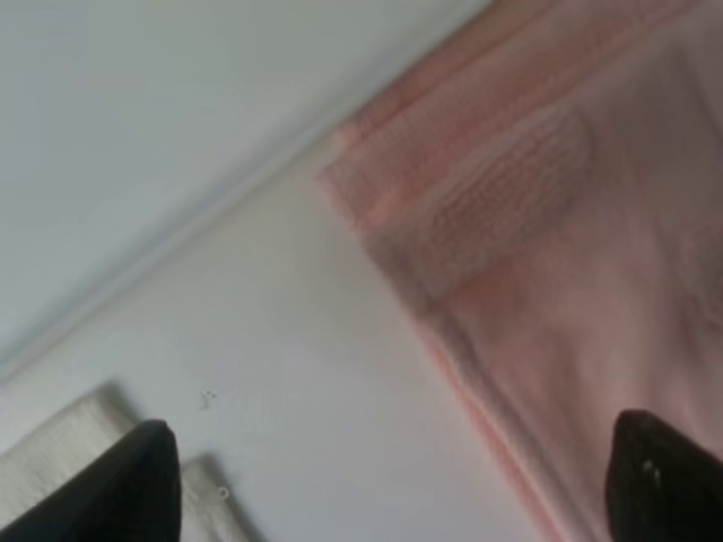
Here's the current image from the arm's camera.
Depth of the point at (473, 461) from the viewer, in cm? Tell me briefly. From the viewpoint of this photo, the point at (473, 461) is 16.6 cm away.
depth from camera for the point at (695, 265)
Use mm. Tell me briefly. The camera sees the point at (695, 265) at a depth of 160 mm.
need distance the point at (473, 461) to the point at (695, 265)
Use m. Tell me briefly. Taking depth into account, the point at (473, 461) and the point at (695, 265) are 0.069 m apart.
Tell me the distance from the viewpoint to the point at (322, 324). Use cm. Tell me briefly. The point at (322, 324) lies at roughly 16.1 cm from the camera.
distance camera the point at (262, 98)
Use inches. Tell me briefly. The range from the camera to the point at (262, 98) is 6.1 in.
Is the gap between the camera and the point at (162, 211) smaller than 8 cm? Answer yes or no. No.
